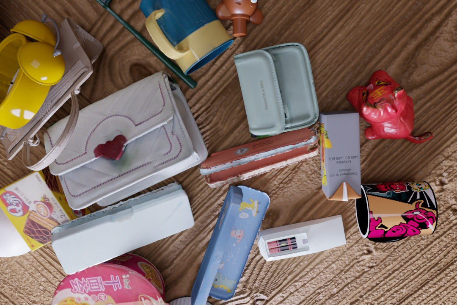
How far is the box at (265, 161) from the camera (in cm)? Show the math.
Edge pixels: (200, 173), (318, 139)
Real size ≈ 18.5 cm
Size in the image = √((318 − 200)² + (173 − 139)²) = 123 px
Focal length ≈ 390 px
Depth = focal length × real size ÷ size in the image = 390 × 18.5 ÷ 123 = 58.7 cm
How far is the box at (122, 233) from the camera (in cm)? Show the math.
Edge pixels: (55, 253), (189, 202)
Real size ≈ 21.6 cm
Size in the image = √((189 − 55)² + (253 − 202)²) = 143 px
Depth = focal length × real size ÷ size in the image = 390 × 21.6 ÷ 143 = 58.9 cm
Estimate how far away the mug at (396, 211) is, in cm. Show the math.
Edge pixels: (355, 211), (437, 211)
Real size ≈ 12.7 cm
Size in the image = 437 − 355 = 82 px
Depth = focal length × real size ÷ size in the image = 390 × 12.7 ÷ 82 = 60.4 cm
